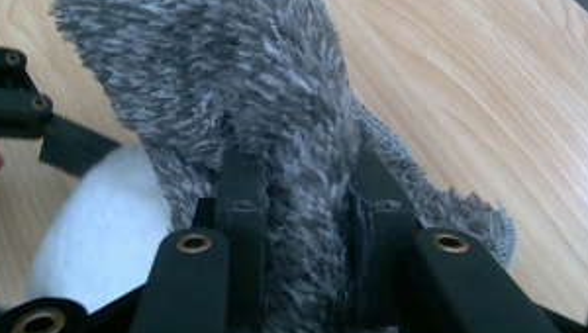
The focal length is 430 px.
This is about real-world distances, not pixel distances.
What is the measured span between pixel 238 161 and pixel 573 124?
263 millimetres

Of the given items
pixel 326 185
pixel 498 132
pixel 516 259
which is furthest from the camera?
pixel 498 132

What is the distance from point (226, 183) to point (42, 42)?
25.4cm

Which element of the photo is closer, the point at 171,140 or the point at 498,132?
the point at 171,140

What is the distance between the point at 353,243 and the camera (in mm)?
85

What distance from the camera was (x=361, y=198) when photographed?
0.266 feet

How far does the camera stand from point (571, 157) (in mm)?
267

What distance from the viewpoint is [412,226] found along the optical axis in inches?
3.11

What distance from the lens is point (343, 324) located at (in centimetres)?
8.7

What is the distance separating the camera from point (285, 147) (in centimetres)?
8.8

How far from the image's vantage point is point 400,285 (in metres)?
0.077

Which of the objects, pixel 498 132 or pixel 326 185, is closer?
pixel 326 185

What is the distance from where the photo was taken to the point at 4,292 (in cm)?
20.9

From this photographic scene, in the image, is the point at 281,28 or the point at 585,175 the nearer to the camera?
the point at 281,28

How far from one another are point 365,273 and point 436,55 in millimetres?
241

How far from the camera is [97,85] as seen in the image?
0.257 metres

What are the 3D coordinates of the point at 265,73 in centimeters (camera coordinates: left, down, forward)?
(0.6, -1.9, 8.7)

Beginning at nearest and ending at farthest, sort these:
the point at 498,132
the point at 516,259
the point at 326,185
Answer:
the point at 326,185
the point at 516,259
the point at 498,132

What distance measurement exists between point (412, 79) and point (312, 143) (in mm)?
211

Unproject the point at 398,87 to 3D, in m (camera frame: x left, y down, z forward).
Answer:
(-0.066, -0.051, 0.276)

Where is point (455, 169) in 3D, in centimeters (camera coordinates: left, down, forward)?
(-9.4, 0.1, 25.8)

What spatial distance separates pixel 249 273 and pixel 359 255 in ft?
0.069
